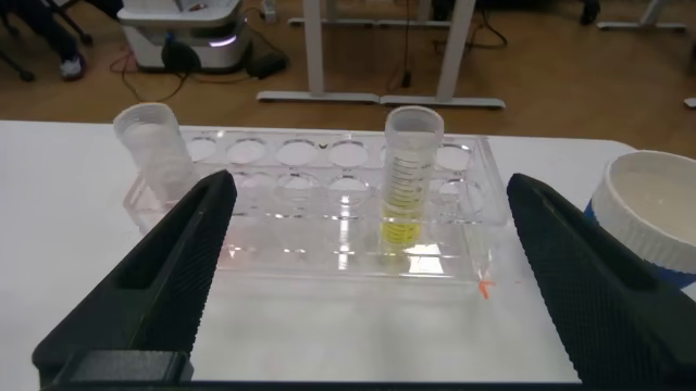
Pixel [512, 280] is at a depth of 26.4 cm.
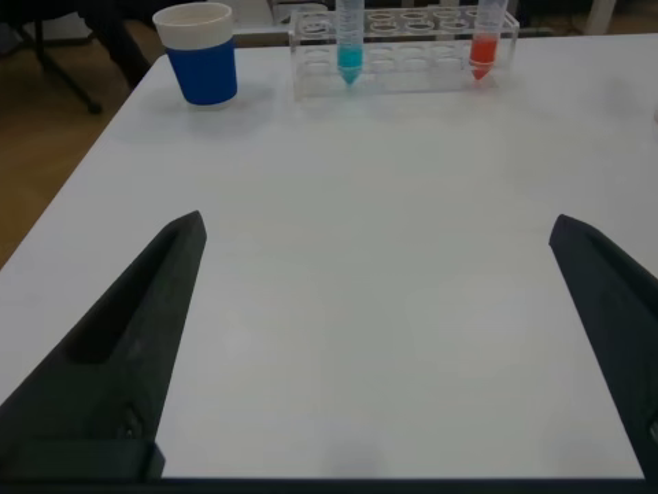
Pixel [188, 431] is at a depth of 23.6 cm.
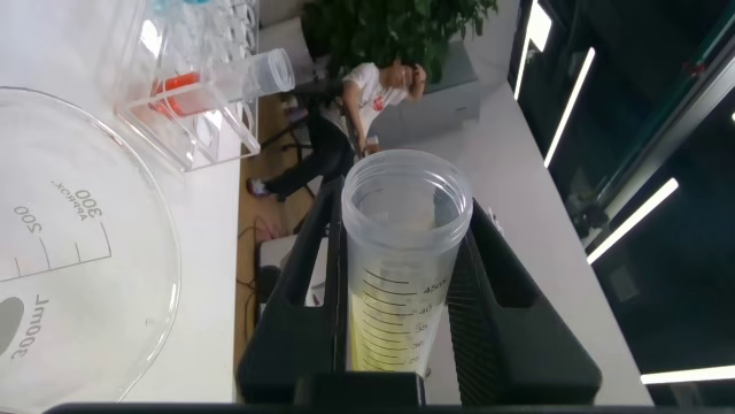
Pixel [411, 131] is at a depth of 365.4 cm.
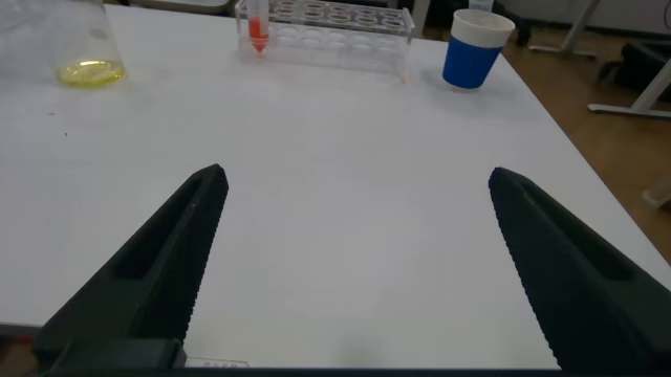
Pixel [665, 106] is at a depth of 219.9 cm.
